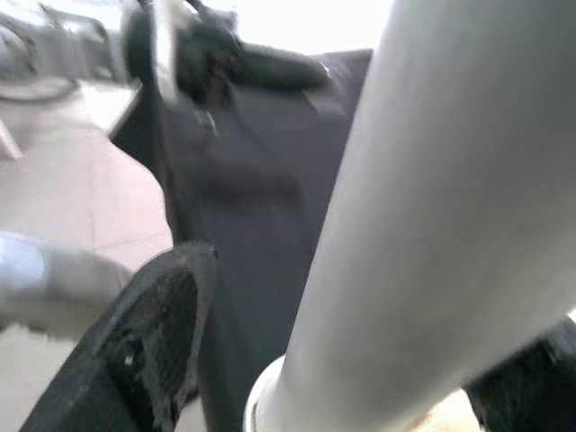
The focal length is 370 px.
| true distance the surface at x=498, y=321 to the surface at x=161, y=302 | 6.1cm |
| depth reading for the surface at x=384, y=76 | 5.4cm |
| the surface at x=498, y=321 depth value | 6.2cm |
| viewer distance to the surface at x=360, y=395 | 7.7cm |
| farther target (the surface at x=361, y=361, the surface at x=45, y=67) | The surface at x=45, y=67 |
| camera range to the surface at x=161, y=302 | 7.1cm |
